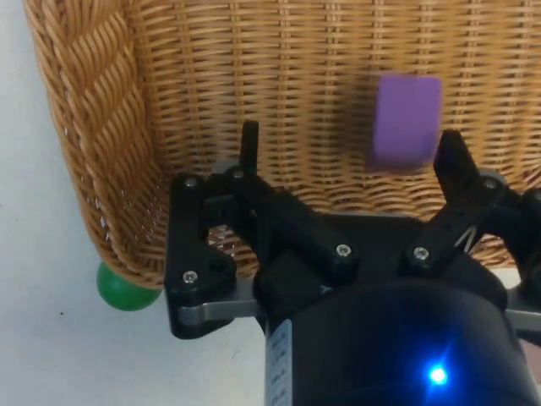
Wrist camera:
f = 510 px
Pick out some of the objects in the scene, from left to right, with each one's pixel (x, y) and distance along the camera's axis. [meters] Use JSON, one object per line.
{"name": "green ball", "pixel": [123, 295], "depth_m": 0.327}
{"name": "brown wicker basket", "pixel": [143, 93], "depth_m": 0.280}
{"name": "purple block", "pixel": [408, 109], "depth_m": 0.217}

